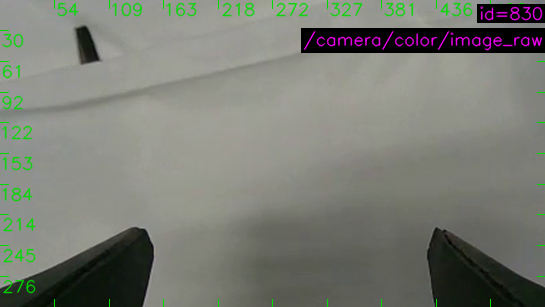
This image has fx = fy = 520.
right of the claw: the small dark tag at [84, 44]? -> no
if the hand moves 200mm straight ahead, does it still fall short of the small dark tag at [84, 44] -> no
